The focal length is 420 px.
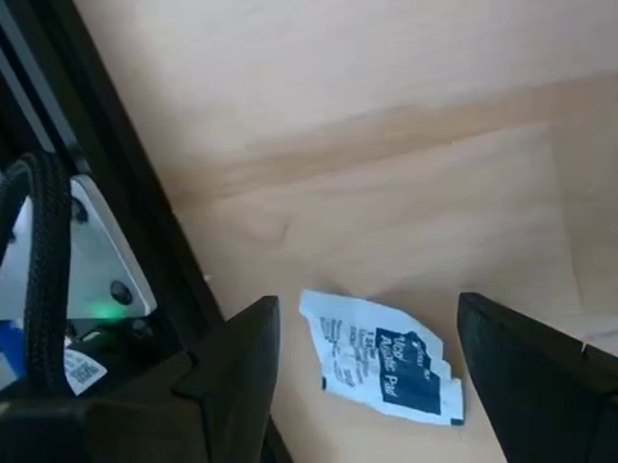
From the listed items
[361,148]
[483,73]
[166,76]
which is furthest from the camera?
[166,76]

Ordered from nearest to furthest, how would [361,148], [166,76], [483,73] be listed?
1. [483,73]
2. [361,148]
3. [166,76]

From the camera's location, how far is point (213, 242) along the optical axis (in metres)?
0.148

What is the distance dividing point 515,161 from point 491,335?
3.7cm

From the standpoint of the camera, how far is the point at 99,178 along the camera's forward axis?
0.134m

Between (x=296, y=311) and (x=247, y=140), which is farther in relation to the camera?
(x=296, y=311)

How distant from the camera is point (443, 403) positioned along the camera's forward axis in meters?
0.124

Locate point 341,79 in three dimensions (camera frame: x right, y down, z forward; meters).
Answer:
(0.008, -0.036, 0.099)

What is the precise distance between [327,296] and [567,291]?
0.065m

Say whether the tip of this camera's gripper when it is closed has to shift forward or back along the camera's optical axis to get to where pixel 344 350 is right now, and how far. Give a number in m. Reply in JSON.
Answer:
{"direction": "forward", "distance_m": 0.026}

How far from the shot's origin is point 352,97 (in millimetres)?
100

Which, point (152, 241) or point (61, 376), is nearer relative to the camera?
point (61, 376)

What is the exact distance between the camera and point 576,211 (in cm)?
8.6

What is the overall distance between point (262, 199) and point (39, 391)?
0.267ft

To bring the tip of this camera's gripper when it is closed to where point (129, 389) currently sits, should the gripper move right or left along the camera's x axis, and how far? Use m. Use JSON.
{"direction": "left", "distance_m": 0.041}

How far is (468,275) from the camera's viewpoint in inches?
4.13

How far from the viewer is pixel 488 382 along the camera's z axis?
88 mm

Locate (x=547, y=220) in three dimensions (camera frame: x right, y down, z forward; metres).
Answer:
(0.053, -0.002, 0.090)

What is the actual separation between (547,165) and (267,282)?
9.2 centimetres

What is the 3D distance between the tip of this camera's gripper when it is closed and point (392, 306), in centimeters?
1.6

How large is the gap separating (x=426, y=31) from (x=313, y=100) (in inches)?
1.25

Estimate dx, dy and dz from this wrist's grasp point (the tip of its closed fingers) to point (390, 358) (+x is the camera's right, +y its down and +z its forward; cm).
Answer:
(1.0, 1.9, 1.8)

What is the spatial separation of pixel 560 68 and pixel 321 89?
52 millimetres

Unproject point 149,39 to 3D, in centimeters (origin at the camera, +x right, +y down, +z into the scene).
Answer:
(-4.6, -5.6, 12.2)

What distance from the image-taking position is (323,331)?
0.135 metres

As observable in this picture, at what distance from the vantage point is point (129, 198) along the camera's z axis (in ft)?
0.460
